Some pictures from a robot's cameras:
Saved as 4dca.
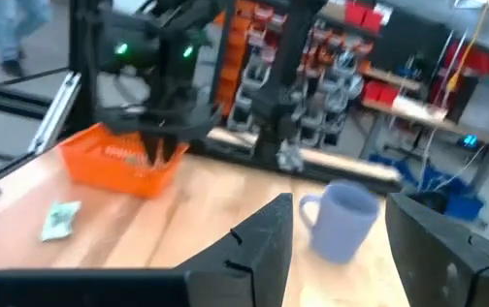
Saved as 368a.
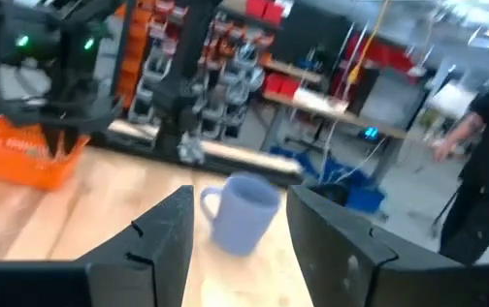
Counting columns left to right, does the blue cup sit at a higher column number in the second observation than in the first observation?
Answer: no
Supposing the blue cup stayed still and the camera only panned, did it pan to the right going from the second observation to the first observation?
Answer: no
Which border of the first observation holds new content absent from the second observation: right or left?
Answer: left
